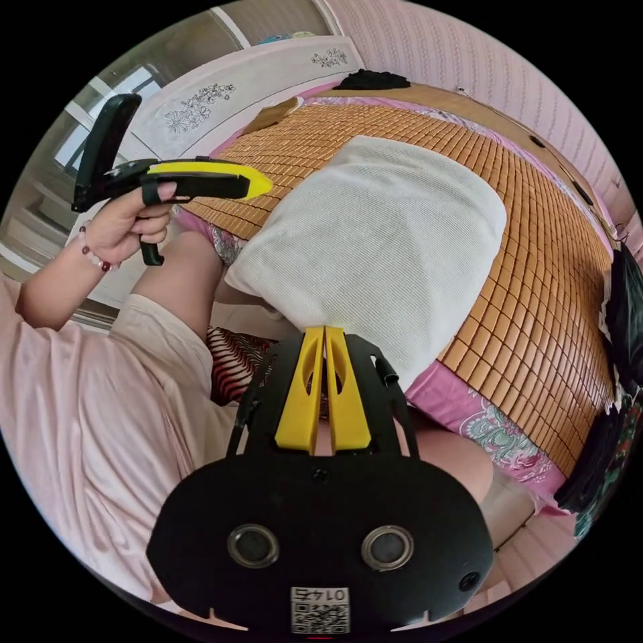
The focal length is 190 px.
The scene depth at the spot at pixel x=481, y=315 is 9.0 inches.
Weighing the spot at pixel x=228, y=360 against the spot at pixel x=479, y=339 for camera distance, the nearer is the spot at pixel x=479, y=339.
From where the picture was taken, the spot at pixel x=462, y=350 is about 8.9 inches away.
From the lens, the spot at pixel x=440, y=364 is about 9.0 inches away.
The scene depth at the spot at pixel x=219, y=404 is 12.0 inches.
